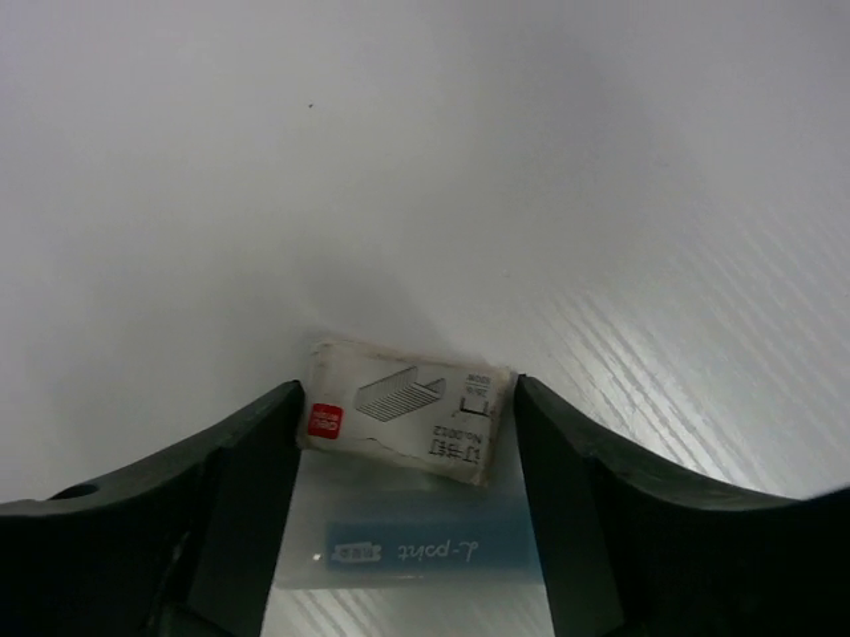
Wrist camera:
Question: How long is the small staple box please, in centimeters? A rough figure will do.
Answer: approximately 5 centimeters

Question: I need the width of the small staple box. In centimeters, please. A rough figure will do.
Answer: approximately 3 centimeters

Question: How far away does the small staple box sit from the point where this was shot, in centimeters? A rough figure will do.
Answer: approximately 13 centimeters

